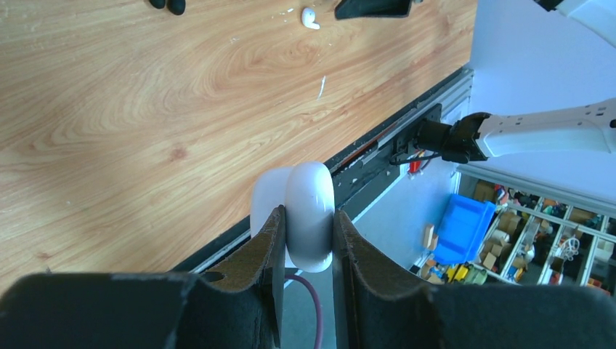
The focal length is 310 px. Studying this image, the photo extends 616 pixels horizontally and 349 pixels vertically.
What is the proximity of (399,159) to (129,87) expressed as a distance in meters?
0.513

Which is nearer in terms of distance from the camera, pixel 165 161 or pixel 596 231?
pixel 165 161

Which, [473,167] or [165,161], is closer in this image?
[165,161]

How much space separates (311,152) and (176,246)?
8.37 inches

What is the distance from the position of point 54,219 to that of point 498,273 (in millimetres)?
4779

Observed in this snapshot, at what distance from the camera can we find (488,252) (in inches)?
166.03

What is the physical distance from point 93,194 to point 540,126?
0.584m

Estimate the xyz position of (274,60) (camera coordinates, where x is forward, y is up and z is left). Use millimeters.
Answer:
(352, 131, 43)

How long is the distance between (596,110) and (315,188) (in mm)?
493

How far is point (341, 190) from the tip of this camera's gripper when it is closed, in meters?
0.390

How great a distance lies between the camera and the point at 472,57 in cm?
82.0

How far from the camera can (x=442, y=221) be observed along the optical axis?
101.6 centimetres

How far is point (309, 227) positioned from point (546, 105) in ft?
2.861

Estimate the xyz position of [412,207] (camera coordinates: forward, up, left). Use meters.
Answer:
(0.806, -0.077, -0.255)

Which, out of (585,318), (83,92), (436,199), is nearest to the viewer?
(585,318)

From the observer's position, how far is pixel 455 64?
0.735m

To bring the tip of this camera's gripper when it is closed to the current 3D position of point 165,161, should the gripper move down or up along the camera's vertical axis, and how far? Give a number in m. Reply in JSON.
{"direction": "up", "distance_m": 0.032}

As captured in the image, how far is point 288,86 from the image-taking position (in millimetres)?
378

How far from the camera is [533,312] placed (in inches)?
1.29

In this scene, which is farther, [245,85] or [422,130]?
[422,130]

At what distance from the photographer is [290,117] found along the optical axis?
397 mm

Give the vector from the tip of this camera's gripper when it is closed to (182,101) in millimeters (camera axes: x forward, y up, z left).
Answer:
(141, 88, 120)

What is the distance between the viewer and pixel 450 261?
983 mm

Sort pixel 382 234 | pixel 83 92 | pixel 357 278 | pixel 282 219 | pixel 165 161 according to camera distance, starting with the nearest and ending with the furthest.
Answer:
pixel 357 278 < pixel 282 219 < pixel 83 92 < pixel 165 161 < pixel 382 234

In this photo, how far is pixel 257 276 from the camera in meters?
0.073

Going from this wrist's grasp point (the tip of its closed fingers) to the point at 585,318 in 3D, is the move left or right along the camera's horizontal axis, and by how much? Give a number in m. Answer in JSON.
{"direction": "right", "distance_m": 0.030}

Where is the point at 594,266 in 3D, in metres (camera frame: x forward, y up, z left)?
(3.844, -1.099, -3.476)
